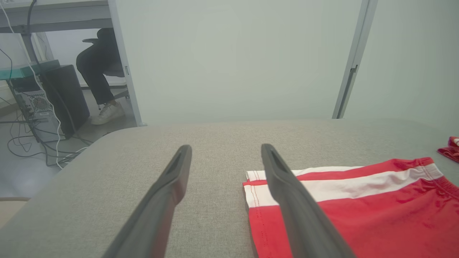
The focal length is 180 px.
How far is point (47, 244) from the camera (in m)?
0.209
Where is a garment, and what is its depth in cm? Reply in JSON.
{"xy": [99, 56], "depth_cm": 139.6}
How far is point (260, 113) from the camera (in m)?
0.869
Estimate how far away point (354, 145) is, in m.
0.397
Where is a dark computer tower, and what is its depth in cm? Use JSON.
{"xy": [59, 80], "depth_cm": 109.9}
